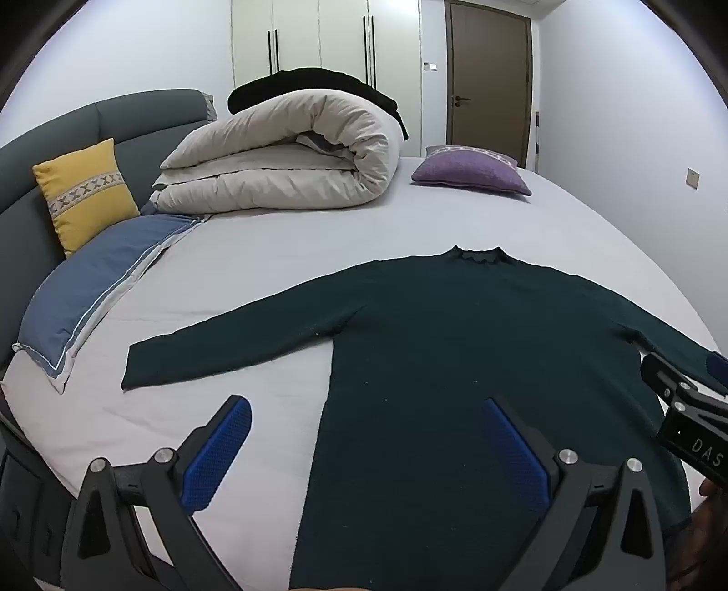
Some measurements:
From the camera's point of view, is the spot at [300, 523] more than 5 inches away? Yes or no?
yes
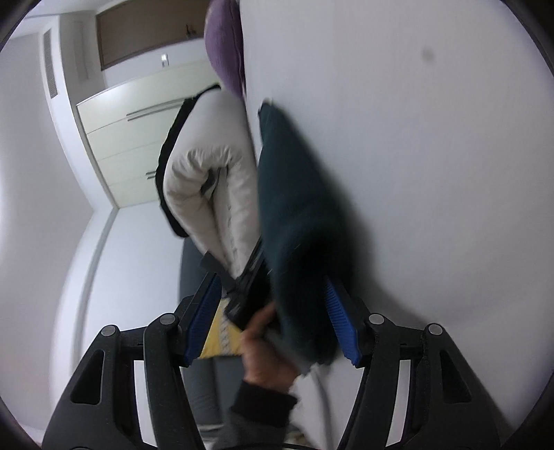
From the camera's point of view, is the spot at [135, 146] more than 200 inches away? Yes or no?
no
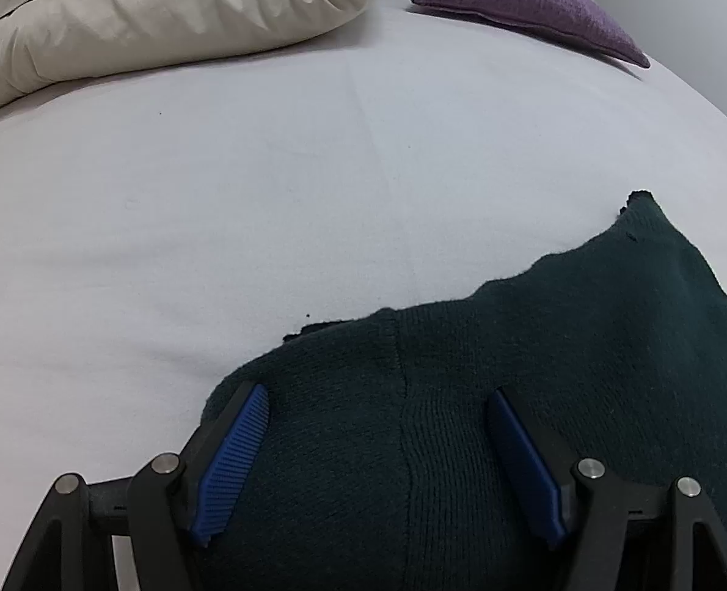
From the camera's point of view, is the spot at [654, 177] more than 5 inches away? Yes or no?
yes
